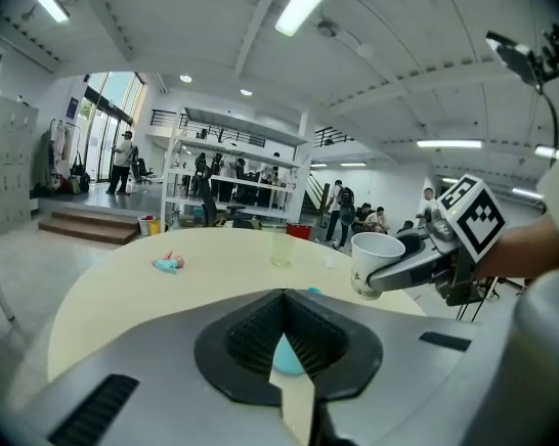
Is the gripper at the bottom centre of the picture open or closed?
Open
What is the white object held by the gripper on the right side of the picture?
A white cup
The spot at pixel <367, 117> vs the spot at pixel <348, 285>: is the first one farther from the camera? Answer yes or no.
Yes
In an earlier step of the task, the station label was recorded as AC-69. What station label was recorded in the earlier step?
The station label recorded was AC-69.
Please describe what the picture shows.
The picture shows a round, pale table with a few small items on it, a gripper in the foreground, a second gripper holding a white cup on the right, and several people in a large white hall behind.
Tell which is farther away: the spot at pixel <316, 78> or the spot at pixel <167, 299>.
The spot at pixel <316, 78>, I'd say.
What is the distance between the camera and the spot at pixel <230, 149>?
Its depth is about 73.6 inches.
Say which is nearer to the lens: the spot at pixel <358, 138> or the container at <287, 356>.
the container at <287, 356>
